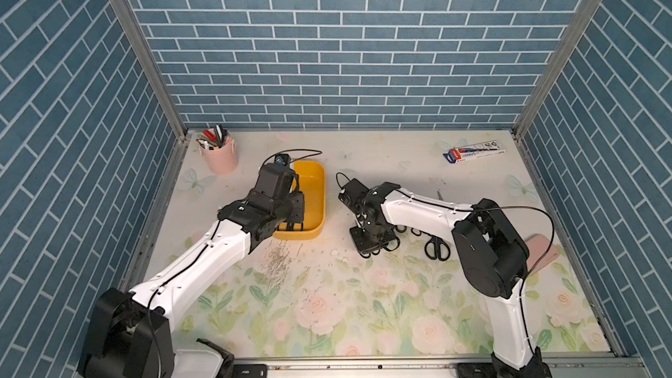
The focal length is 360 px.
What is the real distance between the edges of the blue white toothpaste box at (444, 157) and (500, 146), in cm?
19.5
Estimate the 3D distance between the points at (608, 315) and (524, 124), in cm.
62.1
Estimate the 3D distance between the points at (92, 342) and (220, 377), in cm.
30.2
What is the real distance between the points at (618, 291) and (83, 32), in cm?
137.4
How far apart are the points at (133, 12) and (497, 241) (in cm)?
102.0
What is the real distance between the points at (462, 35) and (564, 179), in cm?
51.9
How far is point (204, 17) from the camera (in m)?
0.952
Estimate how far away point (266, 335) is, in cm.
81.8
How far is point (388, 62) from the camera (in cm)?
106.8
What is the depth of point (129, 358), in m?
0.409
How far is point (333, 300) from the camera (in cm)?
87.1
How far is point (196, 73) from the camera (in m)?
1.090
